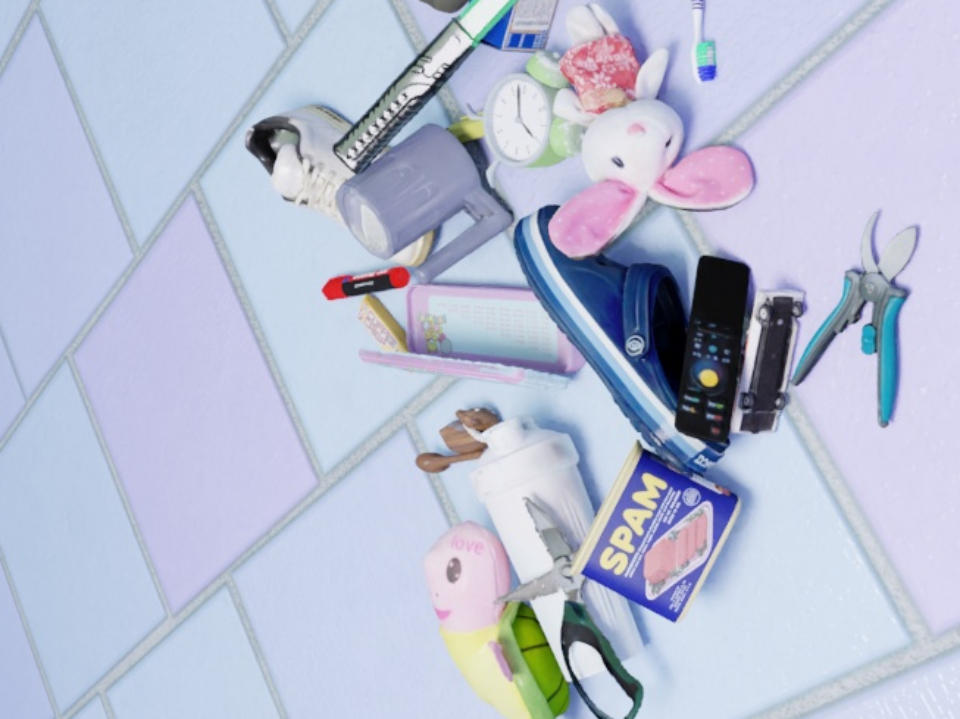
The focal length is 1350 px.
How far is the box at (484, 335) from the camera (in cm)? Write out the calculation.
Edge pixels: (359, 350), (582, 368)
Actual size across the line of sight ≈ 19.8 cm
Apparent size = sqrt((582 - 359)^2 + (368 - 350)^2) = 224 px
Distance from the camera = focal length * actual size / apparent size = 1350 * 19.8 / 224 = 119.3 cm
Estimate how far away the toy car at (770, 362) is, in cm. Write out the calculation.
Edge pixels: (782, 290), (754, 434)
Actual size across the line of sight ≈ 11.0 cm
Apparent size = sqrt((782 - 754)^2 + (434 - 290)^2) = 147 px
Distance from the camera = focal length * actual size / apparent size = 1350 * 11.0 / 147 = 101.0 cm
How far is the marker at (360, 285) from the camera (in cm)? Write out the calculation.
Edge pixels: (320, 290), (411, 275)
Actual size across the line of sight ≈ 9.0 cm
Apparent size = sqrt((411 - 320)^2 + (290 - 275)^2) = 92 px
Distance from the camera = focal length * actual size / apparent size = 1350 * 9.0 / 92 = 132.1 cm
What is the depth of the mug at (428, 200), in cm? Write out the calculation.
Edge pixels: (354, 237), (479, 150)
Actual size across the line of sight ≈ 13.4 cm
Apparent size = sqrt((479 - 354)^2 + (237 - 150)^2) = 152 px
Distance from the camera = focal length * actual size / apparent size = 1350 * 13.4 / 152 = 119.0 cm
